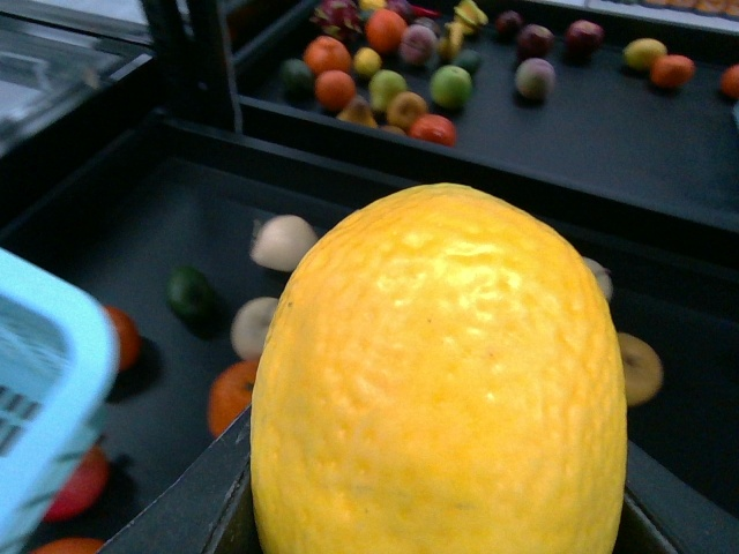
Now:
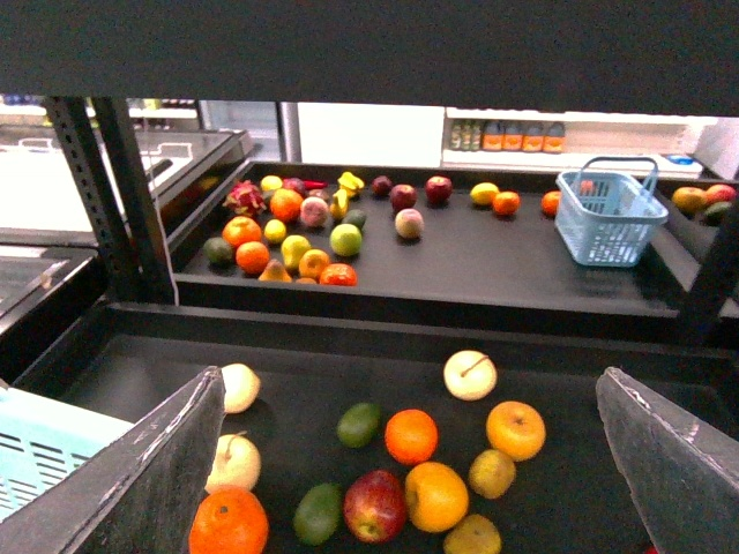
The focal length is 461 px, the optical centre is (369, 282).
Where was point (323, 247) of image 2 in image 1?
[421, 92]
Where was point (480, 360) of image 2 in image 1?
[598, 273]
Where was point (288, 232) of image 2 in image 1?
[382, 66]
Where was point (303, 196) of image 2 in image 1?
[407, 23]
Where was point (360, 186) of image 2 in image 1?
[482, 21]
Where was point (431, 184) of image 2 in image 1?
[575, 30]
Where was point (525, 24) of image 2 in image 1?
out of view
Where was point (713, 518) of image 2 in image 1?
on the gripper
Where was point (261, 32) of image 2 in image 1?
out of view
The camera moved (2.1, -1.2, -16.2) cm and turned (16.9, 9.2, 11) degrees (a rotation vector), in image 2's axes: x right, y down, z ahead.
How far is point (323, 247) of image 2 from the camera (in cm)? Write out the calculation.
Match in image 1: (421, 92)
Lens distortion: small
Corrected for the turn = (421, 92) rotated by (-16.9, -9.2, -11) degrees = (324, 238)
Disparity in y = 238 - 247 = -9 px, too small to triangulate
Depth ≈ 128.1 cm
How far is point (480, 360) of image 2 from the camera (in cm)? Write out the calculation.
Match in image 1: (598, 273)
Lens distortion: small
Corrected for the turn = (598, 273) rotated by (-16.9, -9.2, -11) degrees = (523, 372)
Disparity in x = 523 - 480 = 43 px
Pixels from centre = 523 - 369 = 154 px
Depth = (focal length * move right - pixels from centre * move ahead) / disparity = (461 * 2.1 - 154 * (-16.2)) / 43 = (968.1 - (-2494.8)) / 43 = 3462.9 / 43 = 80.5 cm
